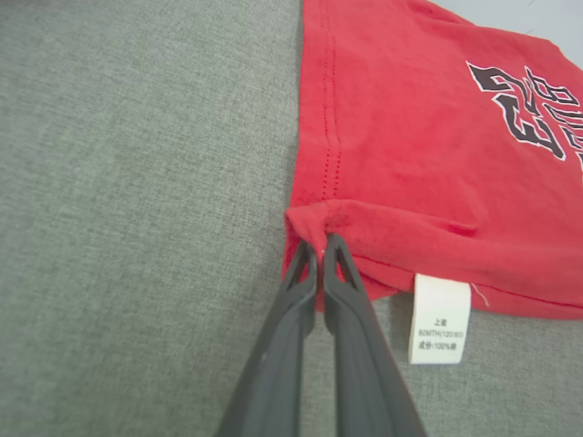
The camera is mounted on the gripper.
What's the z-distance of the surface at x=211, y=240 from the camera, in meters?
0.109 meters.
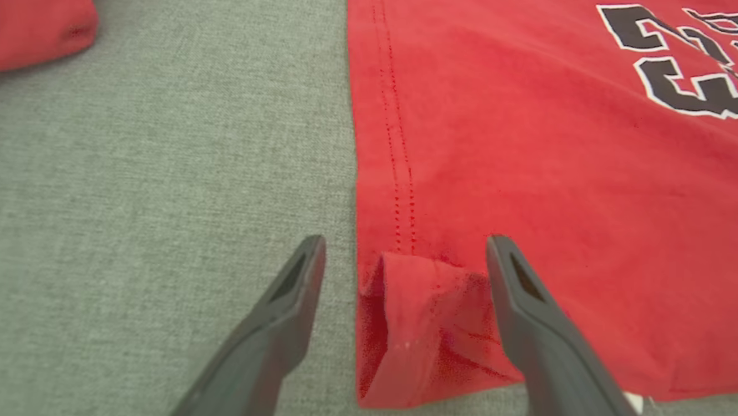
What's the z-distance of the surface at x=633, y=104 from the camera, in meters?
0.166 meters.
